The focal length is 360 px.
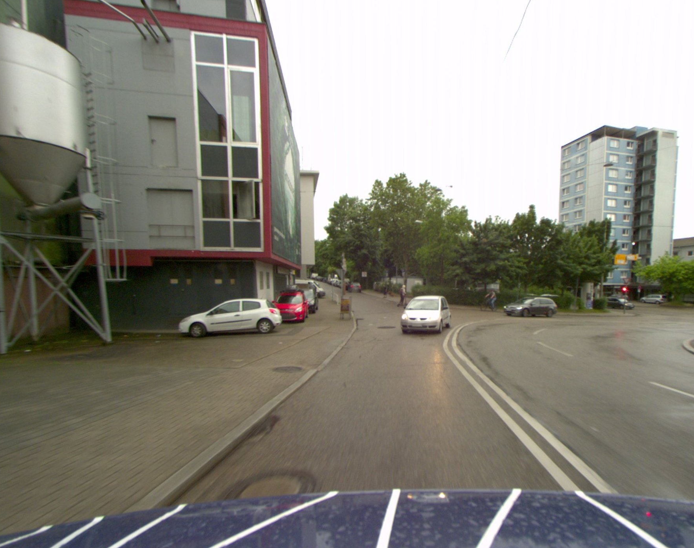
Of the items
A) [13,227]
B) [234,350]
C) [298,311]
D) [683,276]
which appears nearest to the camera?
[234,350]

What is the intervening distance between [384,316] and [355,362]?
15.2 metres

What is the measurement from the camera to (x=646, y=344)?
37.2 feet

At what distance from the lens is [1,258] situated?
12038 millimetres

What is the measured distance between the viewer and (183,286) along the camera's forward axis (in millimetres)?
17691

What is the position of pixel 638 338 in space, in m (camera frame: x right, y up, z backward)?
(12.28, -2.63, -13.15)

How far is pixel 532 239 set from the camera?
3741 cm

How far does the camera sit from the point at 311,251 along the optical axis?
46270mm

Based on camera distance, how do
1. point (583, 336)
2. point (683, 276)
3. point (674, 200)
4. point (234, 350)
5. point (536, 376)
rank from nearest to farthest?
point (536, 376) → point (234, 350) → point (583, 336) → point (683, 276) → point (674, 200)

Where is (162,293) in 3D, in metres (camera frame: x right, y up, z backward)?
(-8.19, -1.00, -17.69)

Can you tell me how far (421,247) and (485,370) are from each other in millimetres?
31326

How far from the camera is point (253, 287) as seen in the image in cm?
1785

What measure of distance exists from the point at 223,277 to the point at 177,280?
1980mm

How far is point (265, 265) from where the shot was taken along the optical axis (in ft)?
69.8

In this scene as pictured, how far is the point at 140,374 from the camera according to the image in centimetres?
846

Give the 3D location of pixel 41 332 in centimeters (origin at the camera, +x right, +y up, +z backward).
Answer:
(-1036, -212, -1386)

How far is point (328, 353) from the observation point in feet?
35.5

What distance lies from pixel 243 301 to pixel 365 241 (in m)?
48.5

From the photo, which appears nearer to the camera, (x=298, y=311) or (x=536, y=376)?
(x=536, y=376)

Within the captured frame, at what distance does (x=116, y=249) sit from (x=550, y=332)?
18699 millimetres

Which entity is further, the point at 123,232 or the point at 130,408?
the point at 123,232

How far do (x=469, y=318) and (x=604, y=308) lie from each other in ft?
82.4

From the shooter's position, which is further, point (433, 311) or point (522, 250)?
point (522, 250)
